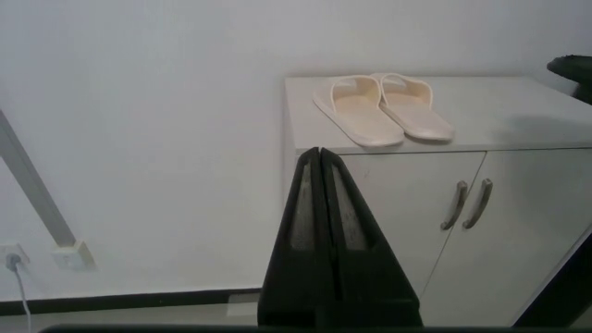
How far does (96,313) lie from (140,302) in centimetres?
11.9

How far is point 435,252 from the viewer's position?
0.45 m

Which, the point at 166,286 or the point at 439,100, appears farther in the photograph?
the point at 166,286

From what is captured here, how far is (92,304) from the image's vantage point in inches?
30.83

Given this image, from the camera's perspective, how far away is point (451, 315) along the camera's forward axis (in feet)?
1.88

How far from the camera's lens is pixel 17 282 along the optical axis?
721mm

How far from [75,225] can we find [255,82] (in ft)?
1.67

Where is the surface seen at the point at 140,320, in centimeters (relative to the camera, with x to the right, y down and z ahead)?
(-40.4, 39.4, 78.0)

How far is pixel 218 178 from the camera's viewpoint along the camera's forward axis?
0.62 m

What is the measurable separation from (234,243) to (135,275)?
274 mm

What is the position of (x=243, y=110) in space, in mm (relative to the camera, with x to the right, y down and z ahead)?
(-91, -112, 549)

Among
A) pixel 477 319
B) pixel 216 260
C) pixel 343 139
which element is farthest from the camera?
pixel 216 260

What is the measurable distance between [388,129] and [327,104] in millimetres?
94

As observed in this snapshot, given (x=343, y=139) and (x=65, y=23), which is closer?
(x=343, y=139)

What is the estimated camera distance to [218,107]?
21.30 inches

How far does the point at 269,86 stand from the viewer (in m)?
0.53

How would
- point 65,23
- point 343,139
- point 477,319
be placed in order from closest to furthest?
point 343,139, point 65,23, point 477,319

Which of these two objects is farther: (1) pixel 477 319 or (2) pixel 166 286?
(2) pixel 166 286

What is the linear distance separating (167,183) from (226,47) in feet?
0.98

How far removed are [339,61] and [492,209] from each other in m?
0.34

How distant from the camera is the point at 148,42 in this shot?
0.47m

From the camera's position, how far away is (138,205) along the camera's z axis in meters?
0.64

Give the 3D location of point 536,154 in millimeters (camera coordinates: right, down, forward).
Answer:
(303, -22, 365)
